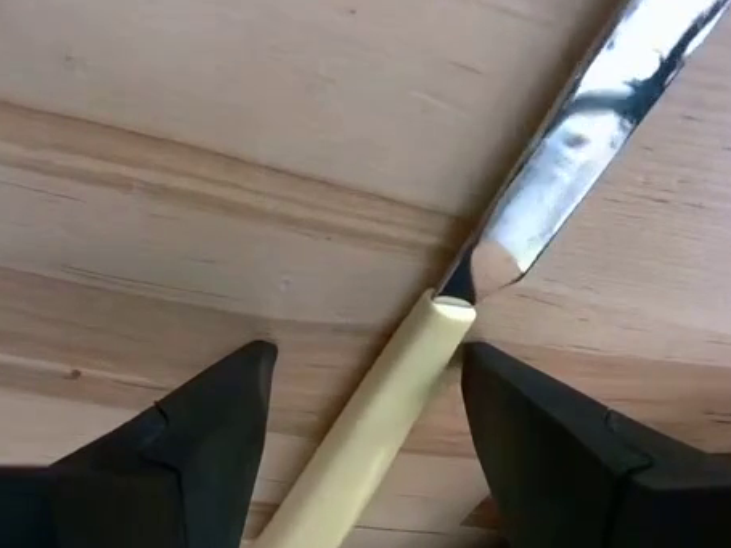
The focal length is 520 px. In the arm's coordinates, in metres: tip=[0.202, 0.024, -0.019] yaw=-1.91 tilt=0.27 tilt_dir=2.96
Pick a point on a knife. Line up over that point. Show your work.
Knife: pixel (423, 346)
Spot straight below the gripper: (369, 368)
Error right in the image ≈ 0.006 m
Error up in the image ≈ 0.018 m
Image right, in the arm's axes = (cos(yaw), sin(yaw)) = (cos(-1.91), sin(-1.91)) = (-0.333, -0.943)
Image up, in the arm's axes = (-sin(yaw), cos(yaw)) = (0.943, -0.333)
Move = error right × image right + error up × image up = 0.006 × (-0.333, -0.943) + 0.018 × (0.943, -0.333) = (0.015, -0.012) m
New position = tip + move = (0.202, 0.024) + (0.015, -0.012) = (0.217, 0.012) m
Length of the move = √(0.015² + (-0.012)²) = 0.019 m
Lined up already (within 0.02 m)? 0.019 < 0.02, so yes
